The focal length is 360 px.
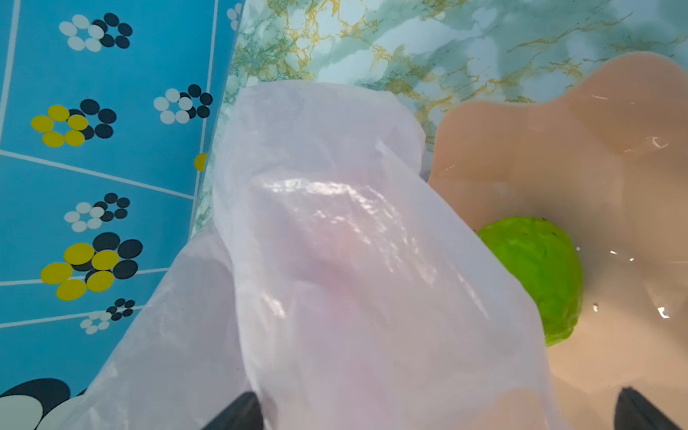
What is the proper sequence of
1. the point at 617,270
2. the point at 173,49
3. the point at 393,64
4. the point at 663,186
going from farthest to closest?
1. the point at 173,49
2. the point at 393,64
3. the point at 617,270
4. the point at 663,186

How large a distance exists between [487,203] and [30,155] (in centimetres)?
52.9

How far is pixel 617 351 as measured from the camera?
176 millimetres

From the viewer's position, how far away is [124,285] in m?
0.62

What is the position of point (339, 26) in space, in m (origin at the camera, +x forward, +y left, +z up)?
(0.372, 0.001, 0.181)

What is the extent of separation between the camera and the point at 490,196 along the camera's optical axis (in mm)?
220

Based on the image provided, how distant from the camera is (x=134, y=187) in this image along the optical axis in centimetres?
58.7

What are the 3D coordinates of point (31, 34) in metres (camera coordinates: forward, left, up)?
(0.480, 0.321, 0.183)

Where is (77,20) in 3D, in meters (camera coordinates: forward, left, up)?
(0.495, 0.290, 0.210)

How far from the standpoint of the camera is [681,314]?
151 millimetres

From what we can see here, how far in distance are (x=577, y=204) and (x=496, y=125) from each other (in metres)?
0.07

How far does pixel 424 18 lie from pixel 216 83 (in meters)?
0.40

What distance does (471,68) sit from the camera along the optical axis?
26.1 cm

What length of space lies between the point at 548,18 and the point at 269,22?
34.3 cm

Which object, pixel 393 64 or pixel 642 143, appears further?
pixel 393 64

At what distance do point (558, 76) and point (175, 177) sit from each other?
555 millimetres

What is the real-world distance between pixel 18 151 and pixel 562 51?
1.895 feet

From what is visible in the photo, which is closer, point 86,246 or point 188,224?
point 86,246

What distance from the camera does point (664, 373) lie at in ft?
0.52

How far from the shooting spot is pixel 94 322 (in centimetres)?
61.5

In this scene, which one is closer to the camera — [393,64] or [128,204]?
[393,64]

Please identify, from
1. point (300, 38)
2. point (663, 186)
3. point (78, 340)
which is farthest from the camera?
point (78, 340)

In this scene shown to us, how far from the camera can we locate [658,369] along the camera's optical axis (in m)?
0.16
